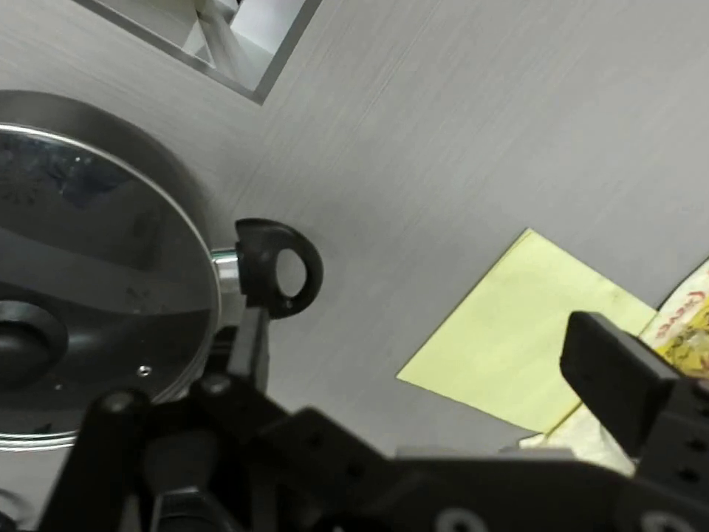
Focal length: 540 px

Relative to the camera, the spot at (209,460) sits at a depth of 11.3 centimeters.
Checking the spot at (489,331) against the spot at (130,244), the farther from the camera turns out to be the spot at (489,331).
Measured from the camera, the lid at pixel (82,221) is 30.2 centimeters away.
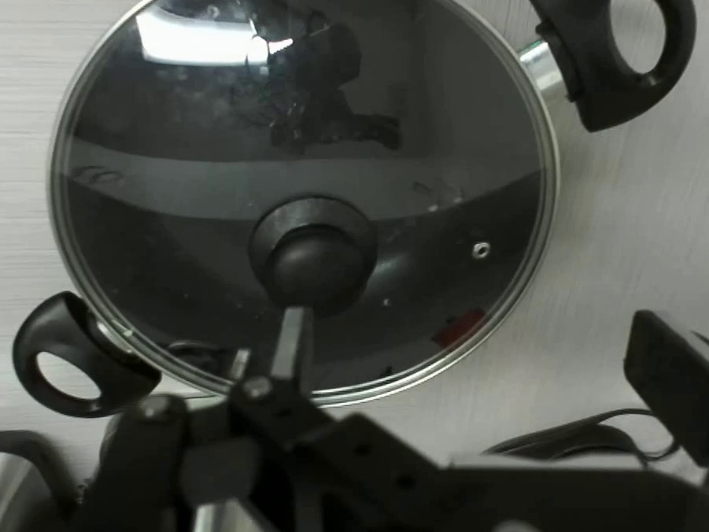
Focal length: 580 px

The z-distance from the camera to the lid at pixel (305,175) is 26.1 centimeters.
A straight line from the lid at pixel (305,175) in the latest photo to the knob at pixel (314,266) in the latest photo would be 4.8 centimeters long.
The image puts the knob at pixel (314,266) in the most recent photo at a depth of 23.9 centimeters.
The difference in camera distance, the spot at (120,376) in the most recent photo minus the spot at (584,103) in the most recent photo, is 6.1 centimeters.
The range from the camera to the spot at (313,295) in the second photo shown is 24.4 centimeters.
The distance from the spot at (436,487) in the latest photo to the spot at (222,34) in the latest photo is 20.4 centimeters.
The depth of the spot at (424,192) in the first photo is 47.3 centimeters.
